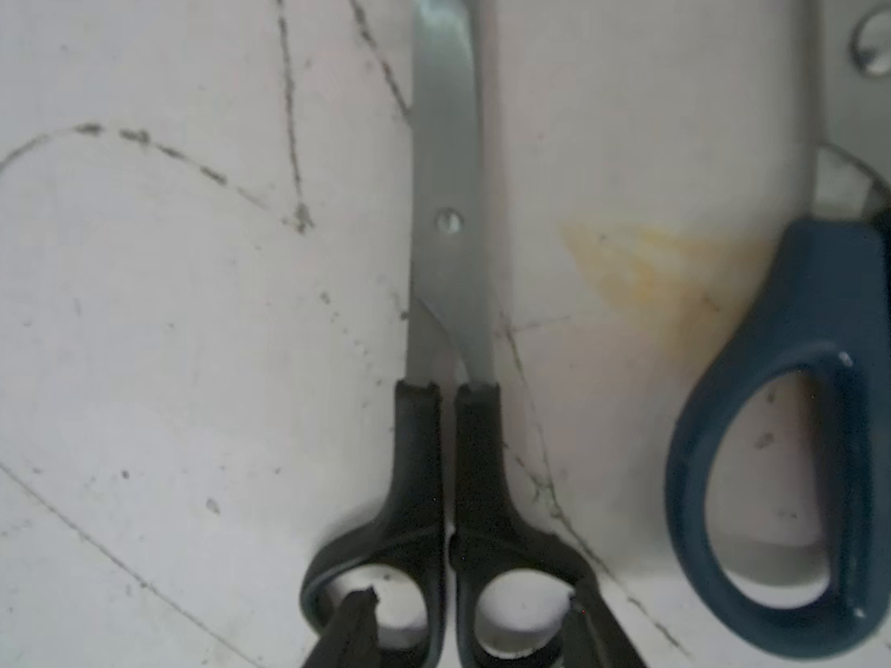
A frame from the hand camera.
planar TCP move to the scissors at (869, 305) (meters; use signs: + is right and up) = [0.055, 0.055]
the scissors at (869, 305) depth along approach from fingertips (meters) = 0.005
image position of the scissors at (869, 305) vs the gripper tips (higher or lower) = higher
